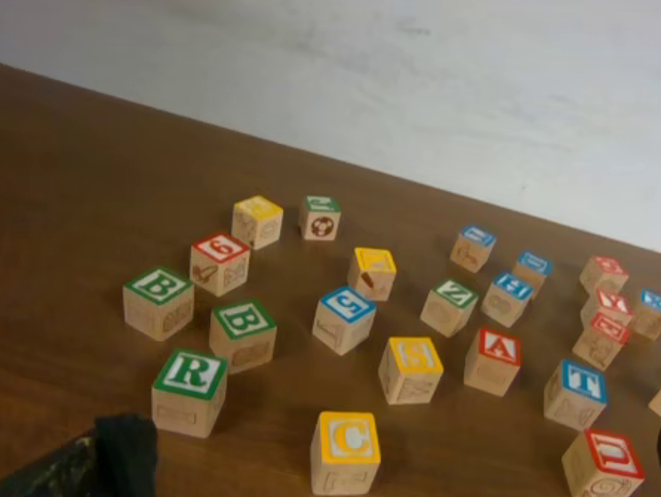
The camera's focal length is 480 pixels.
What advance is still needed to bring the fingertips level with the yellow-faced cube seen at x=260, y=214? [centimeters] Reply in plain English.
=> Projected onto the approach axis, the distance from the fingertips to the yellow-faced cube seen at x=260, y=214 comes to 30.5 cm.
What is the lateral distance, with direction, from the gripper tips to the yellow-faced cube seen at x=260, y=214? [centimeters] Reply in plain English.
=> The side-to-side move that centers the gripper on the yellow-faced cube seen at x=260, y=214 is 11.0 cm left.
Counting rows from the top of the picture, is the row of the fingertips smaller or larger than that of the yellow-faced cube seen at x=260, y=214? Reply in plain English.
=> The row number is larger for the fingertips.
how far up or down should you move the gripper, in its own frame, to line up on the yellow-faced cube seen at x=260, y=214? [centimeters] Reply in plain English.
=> The gripper's vertical error to the yellow-faced cube seen at x=260, y=214, expressed in its own frame, is 6.6 cm down.
